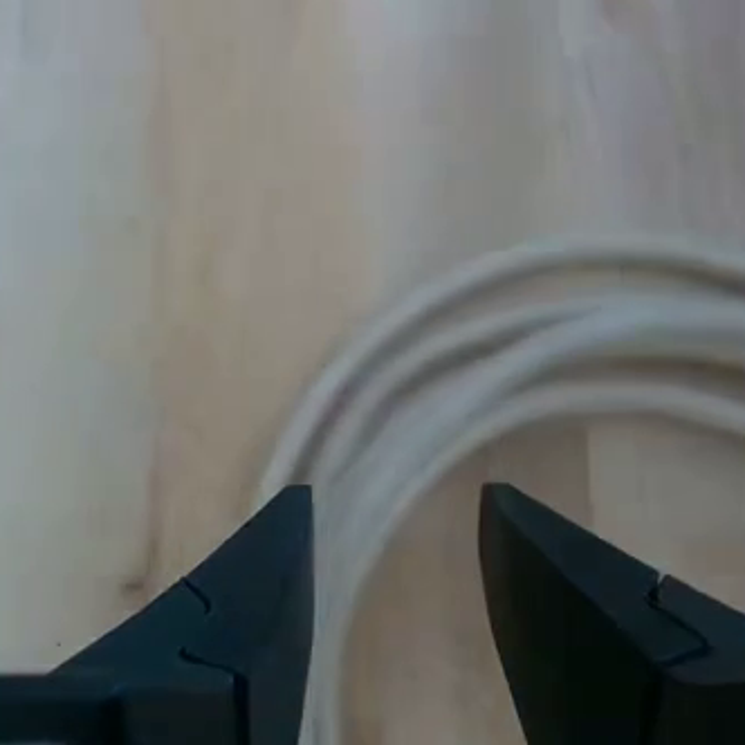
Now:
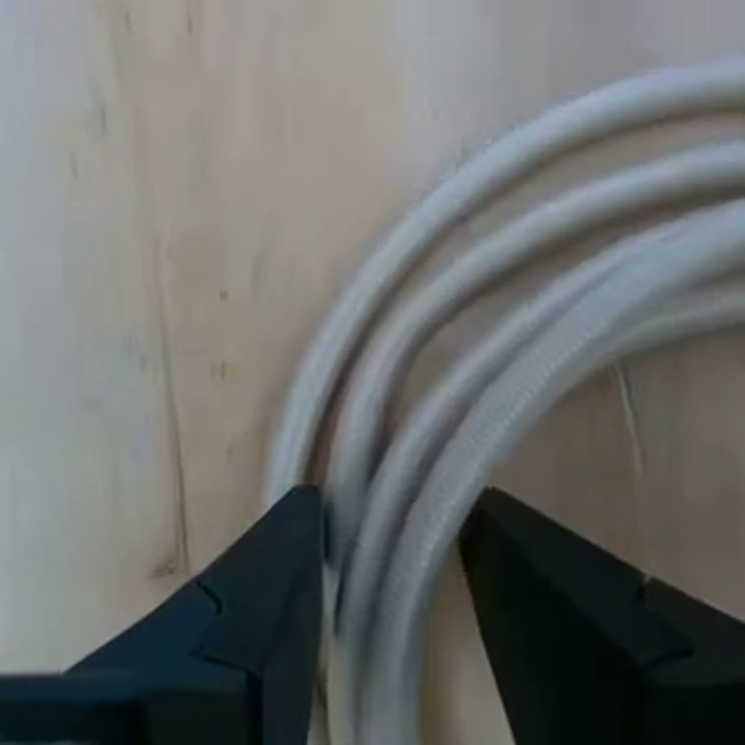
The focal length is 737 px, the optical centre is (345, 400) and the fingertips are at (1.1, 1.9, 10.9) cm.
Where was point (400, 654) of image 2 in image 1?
[334, 675]
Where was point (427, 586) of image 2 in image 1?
[353, 613]
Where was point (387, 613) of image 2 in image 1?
[326, 636]
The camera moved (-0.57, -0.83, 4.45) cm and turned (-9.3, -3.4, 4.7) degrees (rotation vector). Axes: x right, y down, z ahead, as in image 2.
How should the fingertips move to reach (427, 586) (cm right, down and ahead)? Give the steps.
In image 1: (353, 613)
Lens distortion: small
Without the rotation = (353, 613) rotated by (9.3, 3.4, -4.7) degrees = (408, 486)
Shift in y = 486 - 586 = -100 px
Pixels from centre = 486 - 400 = 86 px
Depth = (focal length × move down - pixels from centre × move ahead) / shift = (737 × (-0.83) - 86 × 4.45) / (-100) = (-611.71 - 382.7) / (-100) = -994.41 / (-100) = 9.9 cm
Right of the camera = (x - centre x) × depth / focal length = (427 - 345) × 9.9 / 737 = 1.1 cm
Down from the camera = (y - centre y) × depth / focal length = (586 - 400) × 9.9 / 737 = 2.5 cm
From the fingertips = (right, down, depth) - fingertips = (1.1, 2.5, 9.9) - (1.1, 1.9, 10.9) = (0.0, 0.6, -1.0) cm
Between the fingers? yes
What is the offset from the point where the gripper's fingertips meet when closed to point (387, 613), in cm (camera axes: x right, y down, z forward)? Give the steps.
In image 1: (326, 636)
Lens distortion: small
Without the rotation = (326, 636) rotated by (9.3, 3.4, -4.7) degrees = (384, 509)
Shift in y = 509 - 613 = -104 px
Pixels from centre = 509 - 400 = 109 px
Depth = (focal length × move down - pixels from centre × move ahead) / shift = (737 × (-0.83) - 109 × 4.45) / (-104) = (-611.71 - 485.05) / (-104) = -1096.76 / (-104) = 10.5 cm
Right of the camera = (x - centre x) × depth / focal length = (387 - 345) × 10.5 / 737 = 0.6 cm
Down from the camera = (y - centre y) × depth / focal length = (613 - 400) × 10.5 / 737 = 3.0 cm
From the fingertips = (right, down, depth) - fingertips = (0.6, 3.0, 10.5) - (1.1, 1.9, 10.9) = (-0.5, 1.1, -0.4) cm
Between the fingers? maybe
